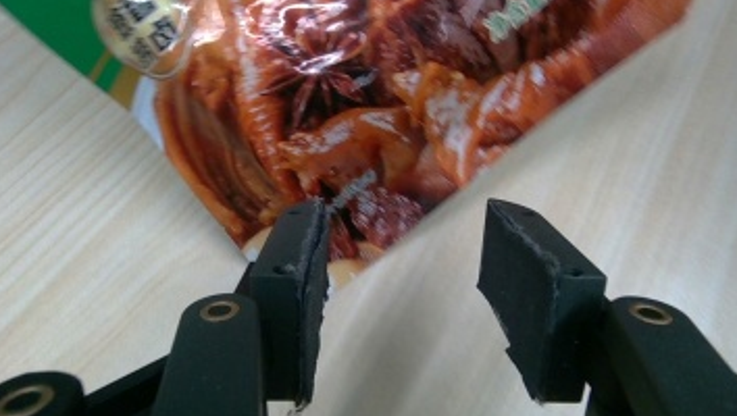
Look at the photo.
Operator: Estimate the camera's range to the snack bag at (425, 84).
Robot: 0.137 m
Operator: What's the camera depth reading for the spot at pixel (59, 130)?
Robot: 0.180 m
Operator: does the spot at pixel (606, 182) exceed 0.09 m in distance from the camera
Answer yes or no.
Robot: Yes
Operator: Is the spot at pixel (182, 225) located more distant from the camera compared to the spot at pixel (361, 92)? Answer yes or no.
Robot: Yes
